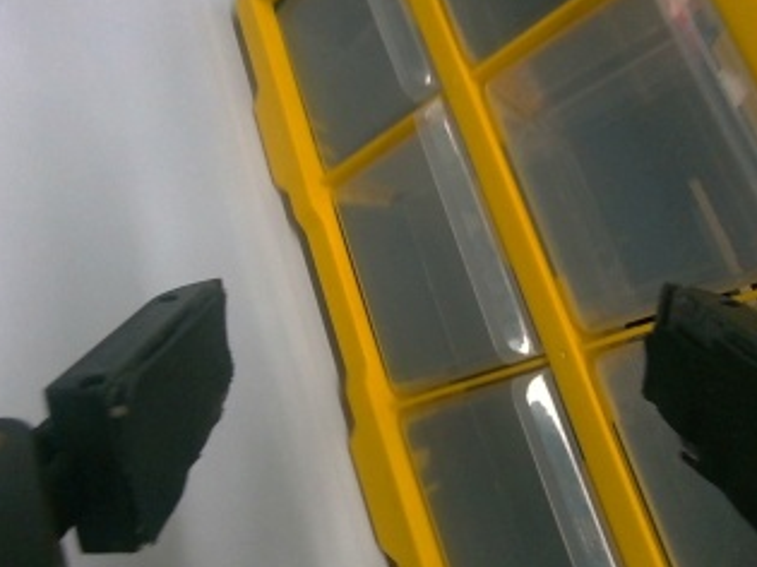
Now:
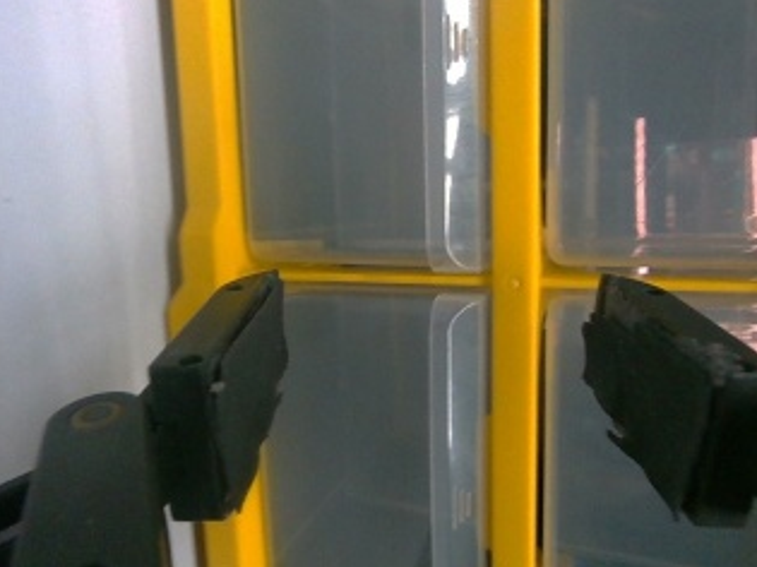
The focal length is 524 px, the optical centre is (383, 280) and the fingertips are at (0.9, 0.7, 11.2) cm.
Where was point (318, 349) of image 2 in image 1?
[455, 448]
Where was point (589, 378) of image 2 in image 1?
[651, 393]
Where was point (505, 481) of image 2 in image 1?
[615, 509]
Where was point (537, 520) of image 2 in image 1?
[660, 552]
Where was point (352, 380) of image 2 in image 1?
[483, 465]
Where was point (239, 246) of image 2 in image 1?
[385, 388]
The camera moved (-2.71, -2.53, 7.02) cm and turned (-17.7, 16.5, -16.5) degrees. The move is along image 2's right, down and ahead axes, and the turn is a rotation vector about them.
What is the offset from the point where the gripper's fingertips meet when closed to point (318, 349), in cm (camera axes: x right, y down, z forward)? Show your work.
Same point in image 1: (455, 448)
Lens distortion: small
With the camera's turn undone = (455, 448) rotated by (17.7, -16.5, 16.5) degrees = (278, 274)
Disparity in y = 274 - 349 = -75 px
Pixels from centre = 274 - 280 = -6 px
Depth = (focal length · move down - pixels from centre · move ahead) / disparity = (524 · (-2.53) - (-6) · 7.02) / (-75) = (-1325.72 - (-42.12)) / (-75) = -1283.6 / (-75) = 17.1 cm
Right of the camera = (x - centre x) · depth / focal length = (318 - 383) · 17.1 / 524 = -2.1 cm
Down from the camera = (y - centre y) · depth / focal length = (349 - 280) · 17.1 / 524 = 2.3 cm
From the fingertips = (right, down, depth) - fingertips = (-2.1, 2.3, 17.1) - (0.9, 0.7, 11.2) = (-3.0, 1.6, 5.9) cm
Would the fingertips close on that exact spot? no
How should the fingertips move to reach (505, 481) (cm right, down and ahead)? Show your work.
Same point in image 1: (615, 509)
Lens distortion: small
With the camera's turn undone = (615, 509) rotated by (17.7, -16.5, 16.5) degrees = (399, 354)
Disparity in y = 354 - 481 = -127 px
Pixels from centre = 354 - 280 = 74 px
Depth = (focal length · move down - pixels from centre · move ahead) / disparity = (524 · (-2.53) - 74 · 7.02) / (-127) = (-1325.72 - 519.48) / (-127) = -1845.2 / (-127) = 14.5 cm
Right of the camera = (x - centre x) · depth / focal length = (505 - 383) · 14.5 / 524 = 3.4 cm
Down from the camera = (y - centre y) · depth / focal length = (481 - 280) · 14.5 / 524 = 5.6 cm
From the fingertips = (right, down, depth) - fingertips = (3.4, 5.6, 14.5) - (0.9, 0.7, 11.2) = (2.5, 4.9, 3.3) cm
Would the fingertips close on that exact spot? no
